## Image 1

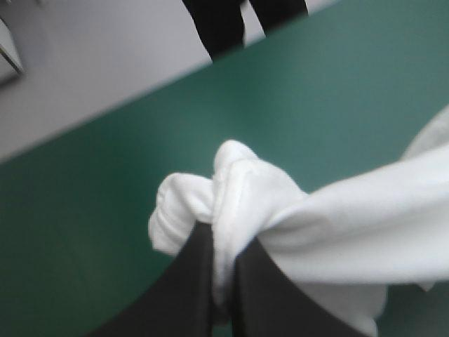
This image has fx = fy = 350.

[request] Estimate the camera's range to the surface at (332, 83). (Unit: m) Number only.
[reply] 0.637
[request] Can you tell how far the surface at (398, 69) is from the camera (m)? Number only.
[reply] 0.627
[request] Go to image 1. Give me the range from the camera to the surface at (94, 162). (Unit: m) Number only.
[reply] 0.648
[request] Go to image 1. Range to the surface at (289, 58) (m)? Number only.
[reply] 0.688
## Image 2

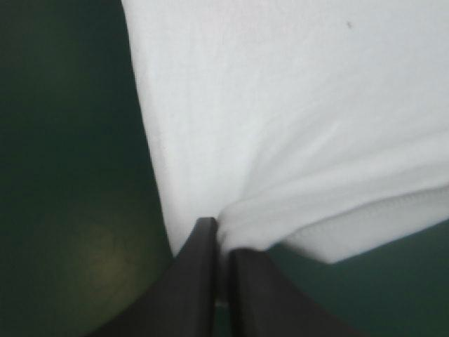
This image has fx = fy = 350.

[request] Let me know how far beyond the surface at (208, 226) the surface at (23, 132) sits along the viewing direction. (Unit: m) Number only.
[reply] 0.147
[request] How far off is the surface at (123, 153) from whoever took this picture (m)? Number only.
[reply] 0.249
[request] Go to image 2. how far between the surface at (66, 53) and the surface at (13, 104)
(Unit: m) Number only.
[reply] 0.054
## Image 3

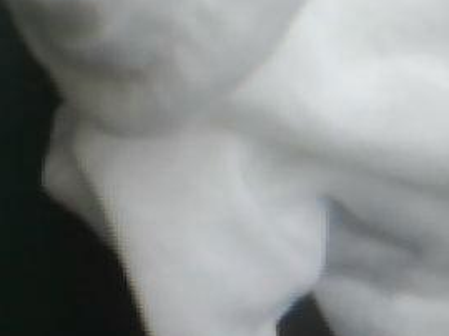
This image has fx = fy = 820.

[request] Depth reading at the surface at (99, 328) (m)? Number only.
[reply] 0.122
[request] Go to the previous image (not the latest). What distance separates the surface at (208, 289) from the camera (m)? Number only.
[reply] 0.081
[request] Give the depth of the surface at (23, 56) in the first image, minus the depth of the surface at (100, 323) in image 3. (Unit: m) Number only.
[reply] 2.141
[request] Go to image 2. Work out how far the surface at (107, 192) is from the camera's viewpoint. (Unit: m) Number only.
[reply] 0.245
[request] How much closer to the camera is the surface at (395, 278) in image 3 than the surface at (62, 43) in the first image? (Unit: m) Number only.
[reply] 2.150
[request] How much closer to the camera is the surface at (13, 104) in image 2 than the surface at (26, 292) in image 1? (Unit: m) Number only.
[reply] 0.284
